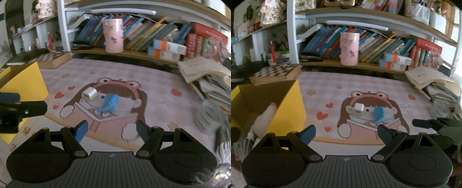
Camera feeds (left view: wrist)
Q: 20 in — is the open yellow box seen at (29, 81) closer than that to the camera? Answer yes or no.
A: yes
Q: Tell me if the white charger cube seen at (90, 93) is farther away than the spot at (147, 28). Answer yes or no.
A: no
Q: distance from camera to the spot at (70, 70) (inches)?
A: 17.8
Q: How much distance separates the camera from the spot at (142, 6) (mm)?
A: 406
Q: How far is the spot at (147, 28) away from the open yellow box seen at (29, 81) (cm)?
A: 51.4
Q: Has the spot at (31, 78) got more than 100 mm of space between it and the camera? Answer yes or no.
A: yes
